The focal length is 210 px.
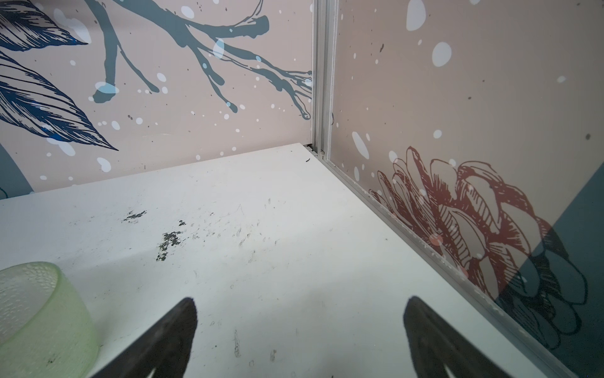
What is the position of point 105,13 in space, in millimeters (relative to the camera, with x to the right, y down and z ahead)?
(-302, -250, 326)

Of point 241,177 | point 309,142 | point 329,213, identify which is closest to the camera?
point 329,213

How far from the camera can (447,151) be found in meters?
0.26

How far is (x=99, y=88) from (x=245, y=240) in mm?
362

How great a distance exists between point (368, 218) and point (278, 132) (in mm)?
310

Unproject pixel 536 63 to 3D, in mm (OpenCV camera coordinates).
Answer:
(194, -95, 173)

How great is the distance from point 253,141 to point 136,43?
10.02 inches

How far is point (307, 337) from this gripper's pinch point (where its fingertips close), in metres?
0.12

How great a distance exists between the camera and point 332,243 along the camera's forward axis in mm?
276

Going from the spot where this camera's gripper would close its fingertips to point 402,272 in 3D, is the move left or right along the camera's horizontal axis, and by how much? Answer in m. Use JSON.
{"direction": "right", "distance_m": 0.116}

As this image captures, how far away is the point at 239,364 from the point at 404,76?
358 mm

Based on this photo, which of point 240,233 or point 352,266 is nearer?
point 352,266

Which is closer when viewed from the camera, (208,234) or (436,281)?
(436,281)

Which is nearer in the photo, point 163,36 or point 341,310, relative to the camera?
point 341,310

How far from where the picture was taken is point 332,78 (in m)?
0.46

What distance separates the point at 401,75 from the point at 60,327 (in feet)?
1.35

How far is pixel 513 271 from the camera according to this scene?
22.9cm

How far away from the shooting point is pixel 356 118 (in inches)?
16.36

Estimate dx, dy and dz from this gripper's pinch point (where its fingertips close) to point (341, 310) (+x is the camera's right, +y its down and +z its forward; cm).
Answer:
(4.0, 6.2, 11.2)

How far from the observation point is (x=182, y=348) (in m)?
0.09

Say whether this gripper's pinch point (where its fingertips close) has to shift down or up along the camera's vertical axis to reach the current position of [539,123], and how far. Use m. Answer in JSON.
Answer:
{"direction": "up", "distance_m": 0.102}

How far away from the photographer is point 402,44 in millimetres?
283

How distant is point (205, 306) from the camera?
0.693 feet

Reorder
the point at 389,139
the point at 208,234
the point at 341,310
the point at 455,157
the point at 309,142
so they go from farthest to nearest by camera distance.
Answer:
the point at 309,142, the point at 389,139, the point at 208,234, the point at 455,157, the point at 341,310

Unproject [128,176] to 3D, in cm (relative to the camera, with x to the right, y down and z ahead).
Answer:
(-33.5, -1.9, 41.2)

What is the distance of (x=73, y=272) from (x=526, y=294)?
0.50 meters

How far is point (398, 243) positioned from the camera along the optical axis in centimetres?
27.4
